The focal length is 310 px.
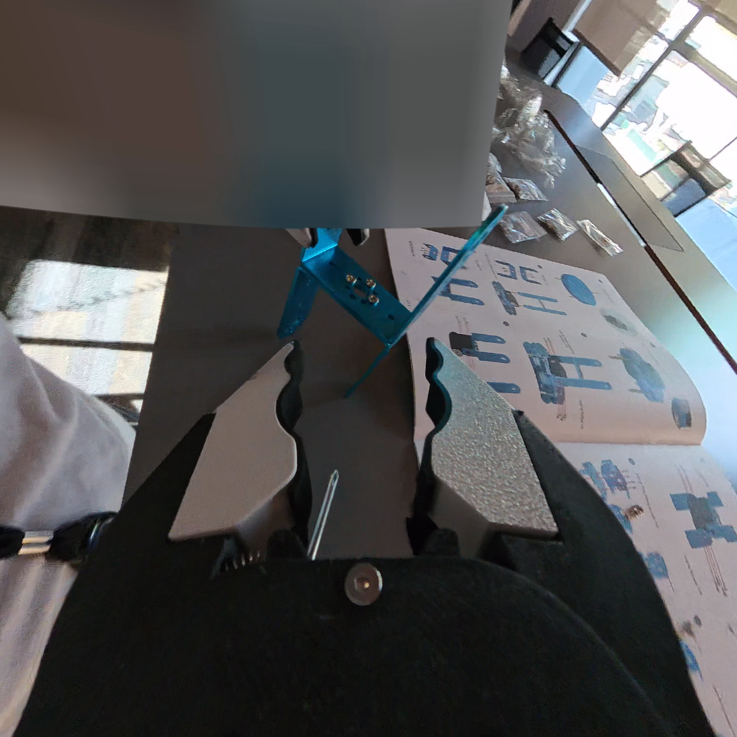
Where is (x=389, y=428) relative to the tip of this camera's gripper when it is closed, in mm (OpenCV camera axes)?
(15, 50, 39)

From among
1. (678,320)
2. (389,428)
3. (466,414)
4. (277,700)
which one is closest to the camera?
(277,700)

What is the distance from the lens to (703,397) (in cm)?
31.7

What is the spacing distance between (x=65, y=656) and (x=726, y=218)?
13.513ft

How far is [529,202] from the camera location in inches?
15.95

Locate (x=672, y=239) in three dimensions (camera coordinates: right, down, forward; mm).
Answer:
(497, -211, 506)

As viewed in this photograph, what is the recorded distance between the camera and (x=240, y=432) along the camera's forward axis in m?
0.084

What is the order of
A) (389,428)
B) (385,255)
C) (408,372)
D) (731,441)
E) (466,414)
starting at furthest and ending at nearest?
(731,441)
(385,255)
(408,372)
(389,428)
(466,414)

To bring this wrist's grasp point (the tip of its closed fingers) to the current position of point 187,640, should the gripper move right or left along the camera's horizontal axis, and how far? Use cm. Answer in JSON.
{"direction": "left", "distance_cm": 2.4}

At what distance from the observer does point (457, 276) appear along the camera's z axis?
0.281 m

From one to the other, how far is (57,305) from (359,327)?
1.642 meters

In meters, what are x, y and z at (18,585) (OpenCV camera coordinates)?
(-0.123, 0.076, 0.109)

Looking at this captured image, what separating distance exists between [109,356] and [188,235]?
1354 mm

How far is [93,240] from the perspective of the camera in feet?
4.697

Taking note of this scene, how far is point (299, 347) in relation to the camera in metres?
0.127

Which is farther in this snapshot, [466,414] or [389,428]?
[389,428]

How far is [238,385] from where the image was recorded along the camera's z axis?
0.574ft

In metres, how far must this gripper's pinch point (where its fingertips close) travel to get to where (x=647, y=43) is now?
5.135

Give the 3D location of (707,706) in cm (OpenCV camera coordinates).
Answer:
(19.0, 18.9, 17.3)

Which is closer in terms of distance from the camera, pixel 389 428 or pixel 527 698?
pixel 527 698

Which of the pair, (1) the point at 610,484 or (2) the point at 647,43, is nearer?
(1) the point at 610,484

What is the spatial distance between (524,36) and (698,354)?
19.090 feet

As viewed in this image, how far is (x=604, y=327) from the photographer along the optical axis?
0.309m

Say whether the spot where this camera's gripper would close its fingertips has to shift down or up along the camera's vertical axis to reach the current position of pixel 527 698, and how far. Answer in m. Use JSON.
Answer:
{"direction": "down", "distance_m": 0.055}

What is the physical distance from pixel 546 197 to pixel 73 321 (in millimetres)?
1654

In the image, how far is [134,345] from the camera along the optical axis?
1271 mm

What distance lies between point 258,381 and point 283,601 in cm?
6.9
